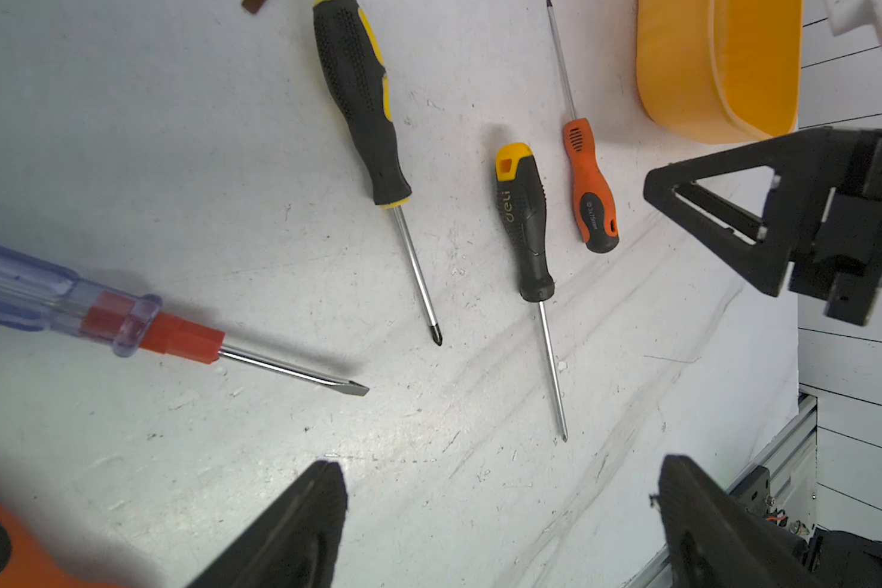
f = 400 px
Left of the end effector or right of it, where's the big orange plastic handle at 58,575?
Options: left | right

left

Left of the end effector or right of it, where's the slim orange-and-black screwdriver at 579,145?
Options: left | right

right

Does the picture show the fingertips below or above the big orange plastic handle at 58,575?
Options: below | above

above

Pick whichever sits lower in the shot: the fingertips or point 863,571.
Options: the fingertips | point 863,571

point 863,571

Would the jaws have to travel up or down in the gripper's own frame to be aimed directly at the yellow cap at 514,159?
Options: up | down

up

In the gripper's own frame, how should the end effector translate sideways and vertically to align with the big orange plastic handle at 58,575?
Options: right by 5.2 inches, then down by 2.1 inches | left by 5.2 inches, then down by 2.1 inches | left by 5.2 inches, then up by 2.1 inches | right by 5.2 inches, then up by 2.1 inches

left by 5.2 inches, then down by 2.1 inches

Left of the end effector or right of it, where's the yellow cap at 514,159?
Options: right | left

right

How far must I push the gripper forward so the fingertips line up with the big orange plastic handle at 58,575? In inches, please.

0.2 inches

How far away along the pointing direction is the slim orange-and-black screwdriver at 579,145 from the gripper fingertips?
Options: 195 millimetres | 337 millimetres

195 millimetres

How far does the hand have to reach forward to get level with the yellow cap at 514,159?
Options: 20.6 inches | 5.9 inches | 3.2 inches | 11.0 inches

5.9 inches

